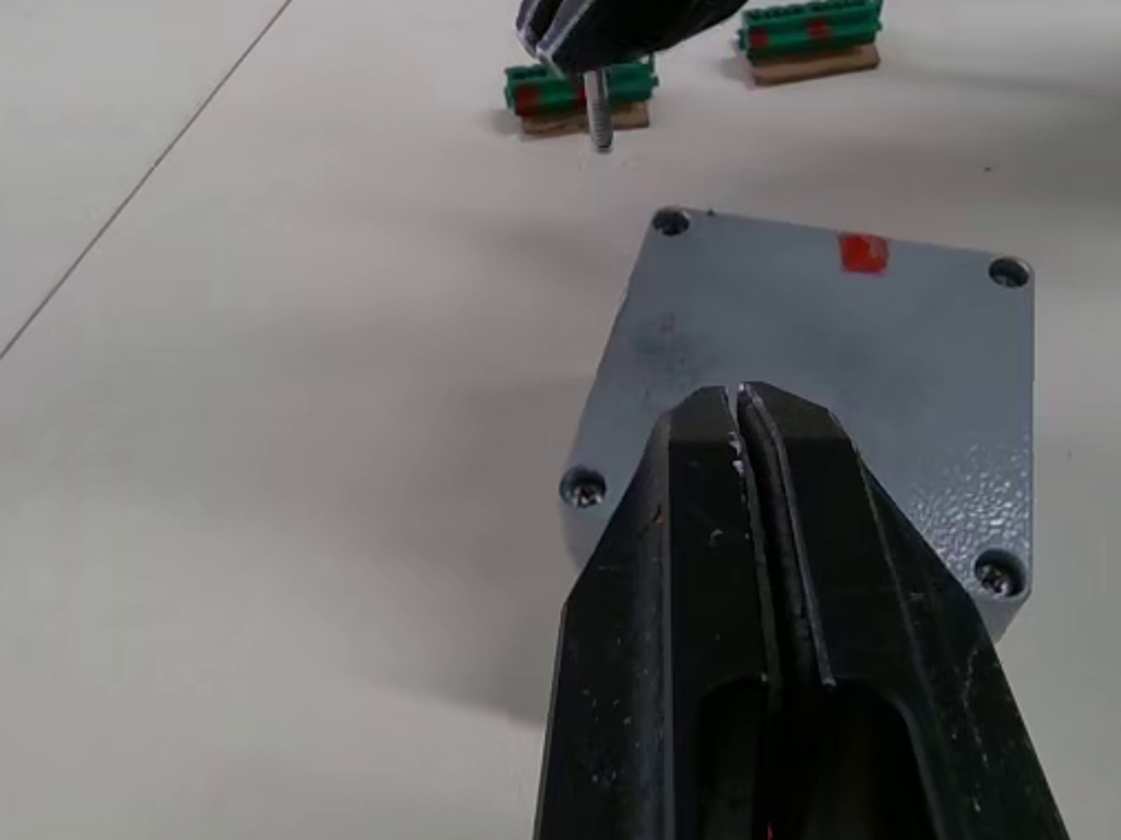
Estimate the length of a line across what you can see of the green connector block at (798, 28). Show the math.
True size ≈ 4.9 cm
Edges: (737, 38), (881, 15)
Apparent size = √((881 − 737)² + (38 − 15)²) = 146 px
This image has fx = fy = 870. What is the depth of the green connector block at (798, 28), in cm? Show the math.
Depth = focal length × true size / apparent size = 870 × 4.9 / 146 = 29.2 cm
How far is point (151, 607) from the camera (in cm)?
19.4
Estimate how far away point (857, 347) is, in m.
0.151
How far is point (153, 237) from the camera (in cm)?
26.7
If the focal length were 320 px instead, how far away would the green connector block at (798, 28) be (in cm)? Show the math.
Depth = focal length × true size / apparent size = 320 × 4.9 / 146 = 10.7 cm
